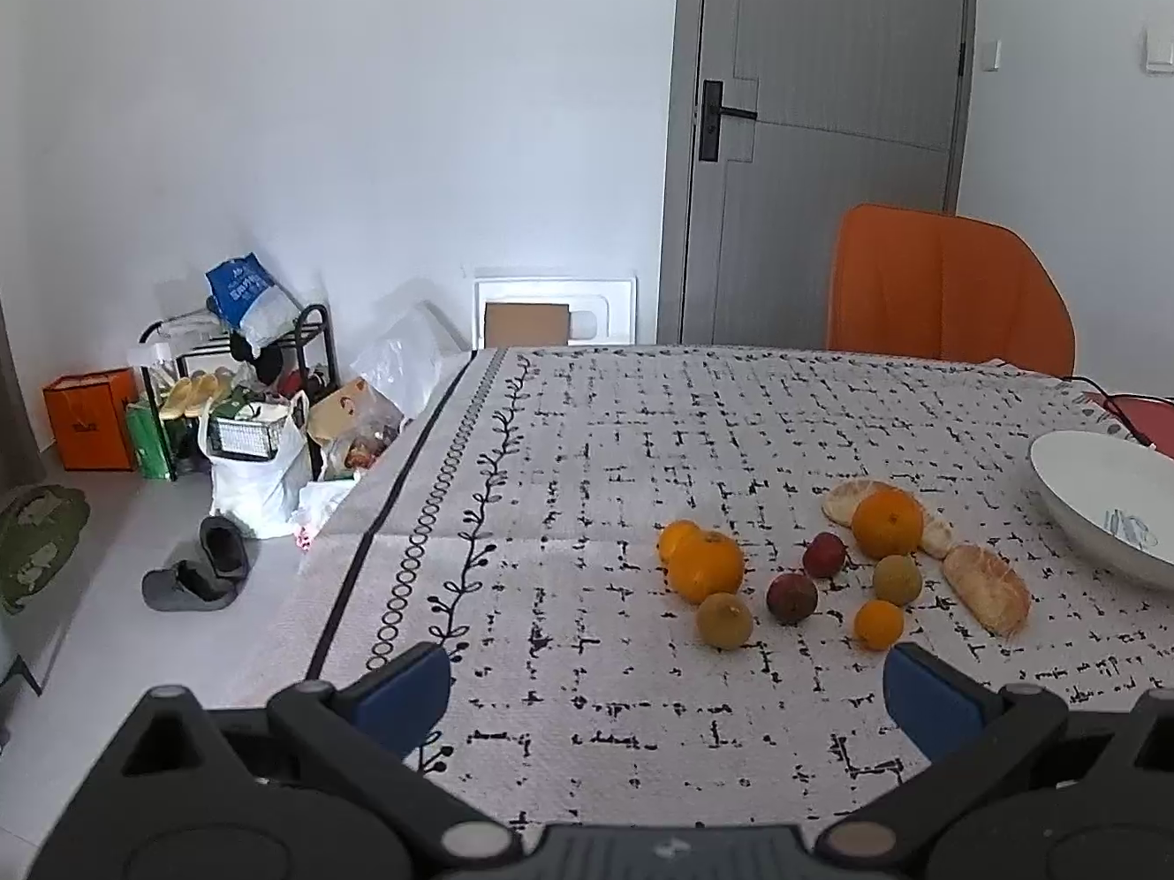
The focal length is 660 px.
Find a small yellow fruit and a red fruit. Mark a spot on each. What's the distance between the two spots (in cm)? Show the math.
Small yellow fruit: pixel (723, 618), depth: about 30.3 cm
Red fruit: pixel (826, 554), depth: about 35.7 cm
Gap in the image plane: about 6.6 cm
Depth gap = 35.7 - 30.3 = 5.4 cm
Distance = sqrt(gap in the image plane^2 + depth gap^2) = sqrt(6.6^2 + 5.4^2) = 8.5 cm
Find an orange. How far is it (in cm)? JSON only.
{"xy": [889, 521], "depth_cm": 36.4}
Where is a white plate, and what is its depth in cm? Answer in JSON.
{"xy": [1135, 510], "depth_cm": 43.7}
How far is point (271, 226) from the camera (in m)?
1.581
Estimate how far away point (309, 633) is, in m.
0.290
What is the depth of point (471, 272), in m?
1.749
